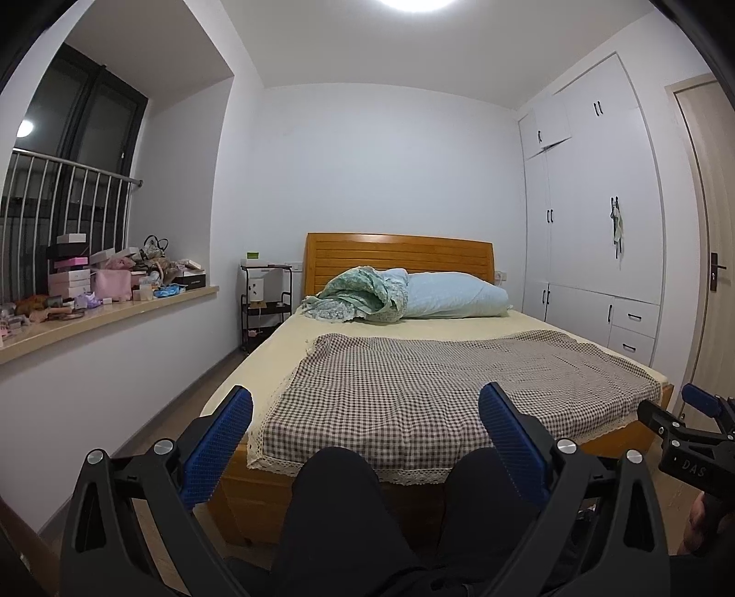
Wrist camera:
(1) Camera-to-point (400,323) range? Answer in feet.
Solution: 5.6
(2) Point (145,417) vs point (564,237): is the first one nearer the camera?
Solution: yes
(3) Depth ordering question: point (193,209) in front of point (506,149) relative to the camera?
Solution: yes
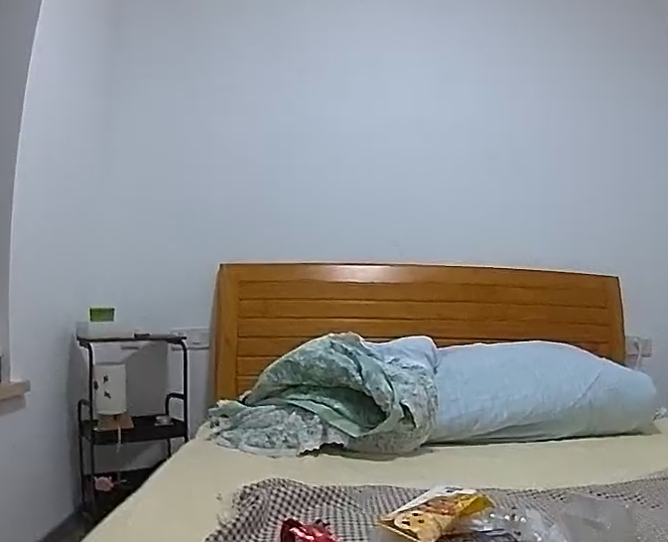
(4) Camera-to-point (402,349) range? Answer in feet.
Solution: 5.9
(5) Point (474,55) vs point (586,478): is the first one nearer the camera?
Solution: no
